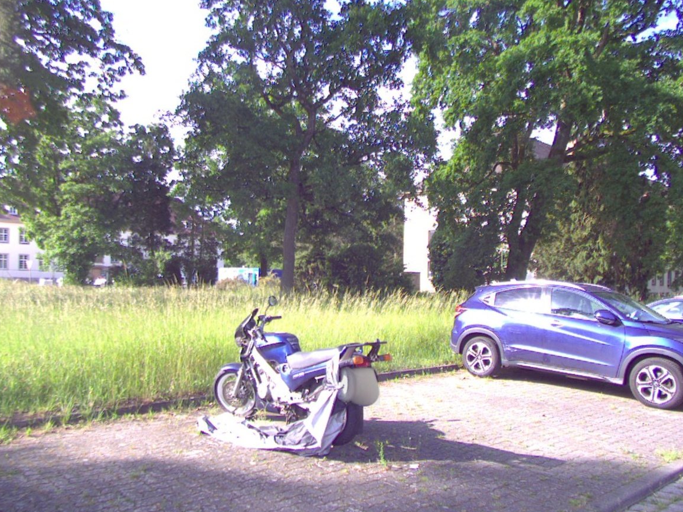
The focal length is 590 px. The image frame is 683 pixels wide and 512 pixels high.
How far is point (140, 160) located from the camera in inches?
1916

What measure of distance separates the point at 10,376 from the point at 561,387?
7.46m

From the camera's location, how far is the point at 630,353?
27.6 feet

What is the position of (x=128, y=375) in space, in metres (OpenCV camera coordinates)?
(-2.53, 1.36, 6.71)

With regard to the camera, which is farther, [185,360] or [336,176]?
[336,176]

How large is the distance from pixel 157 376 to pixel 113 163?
1703 inches

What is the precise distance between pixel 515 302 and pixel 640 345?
212 cm

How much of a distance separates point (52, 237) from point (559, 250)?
3995 cm

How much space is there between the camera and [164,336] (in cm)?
772

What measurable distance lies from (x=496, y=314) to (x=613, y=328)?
5.70ft

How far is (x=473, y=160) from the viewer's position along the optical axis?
34196 mm

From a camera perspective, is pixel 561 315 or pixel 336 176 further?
pixel 336 176

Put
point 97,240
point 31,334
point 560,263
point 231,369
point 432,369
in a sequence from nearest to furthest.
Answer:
point 231,369 < point 31,334 < point 432,369 < point 97,240 < point 560,263

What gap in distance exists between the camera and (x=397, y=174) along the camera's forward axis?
23.0 meters

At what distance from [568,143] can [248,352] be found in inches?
1153

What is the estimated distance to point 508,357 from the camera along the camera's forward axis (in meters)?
9.60

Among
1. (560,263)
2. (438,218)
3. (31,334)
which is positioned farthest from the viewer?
(560,263)

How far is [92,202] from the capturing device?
48912mm

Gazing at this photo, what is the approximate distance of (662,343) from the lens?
8007mm

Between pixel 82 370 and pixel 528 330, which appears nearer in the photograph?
pixel 82 370

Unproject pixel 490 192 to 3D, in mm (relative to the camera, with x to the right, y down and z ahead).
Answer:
(7389, -3065, 30451)

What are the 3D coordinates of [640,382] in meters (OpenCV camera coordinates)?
(4.02, 1.66, 8.29)

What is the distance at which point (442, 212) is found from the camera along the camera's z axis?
34.7 m
